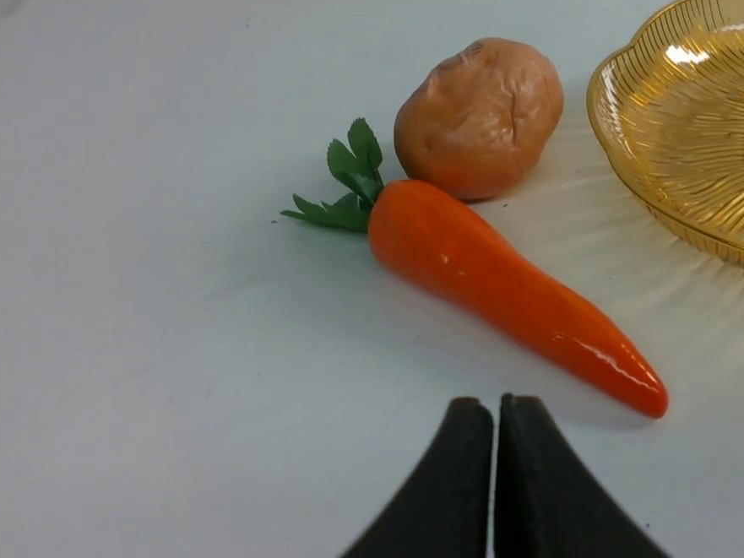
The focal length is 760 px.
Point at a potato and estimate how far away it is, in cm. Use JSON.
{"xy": [479, 116], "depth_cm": 32.2}
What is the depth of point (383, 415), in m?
0.269
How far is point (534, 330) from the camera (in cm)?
26.8
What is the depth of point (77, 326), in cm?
32.0
